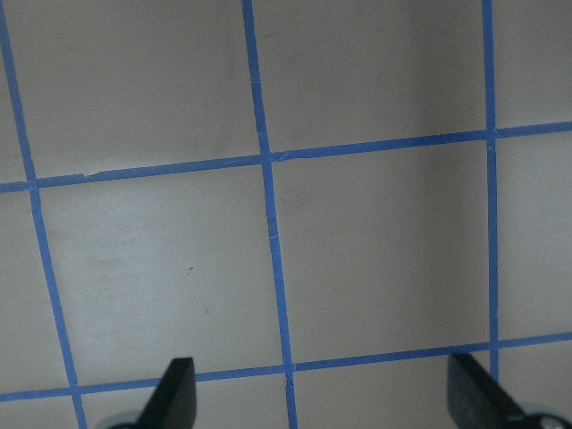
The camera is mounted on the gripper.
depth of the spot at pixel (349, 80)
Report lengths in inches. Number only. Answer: 16.8
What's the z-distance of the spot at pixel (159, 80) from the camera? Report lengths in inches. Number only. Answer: 16.6
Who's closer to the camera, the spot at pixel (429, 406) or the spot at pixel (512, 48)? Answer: spot at pixel (512, 48)
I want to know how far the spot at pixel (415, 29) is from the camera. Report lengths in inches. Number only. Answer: 16.5
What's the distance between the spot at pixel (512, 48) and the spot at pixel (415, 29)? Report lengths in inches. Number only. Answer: 4.1
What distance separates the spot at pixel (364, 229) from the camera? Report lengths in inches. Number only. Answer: 17.8
